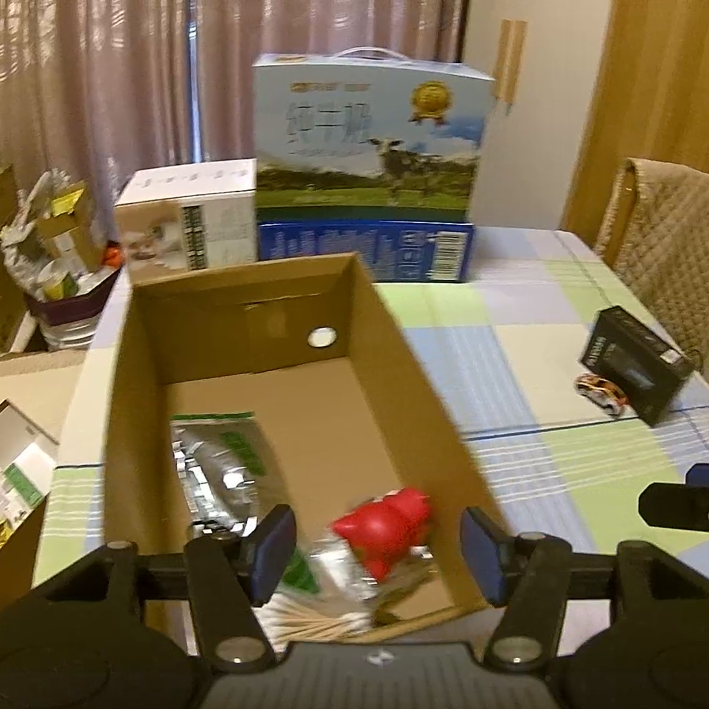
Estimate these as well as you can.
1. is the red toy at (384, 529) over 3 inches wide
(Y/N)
N
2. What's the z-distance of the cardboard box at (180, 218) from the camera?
20.2 inches
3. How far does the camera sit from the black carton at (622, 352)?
19.1 inches
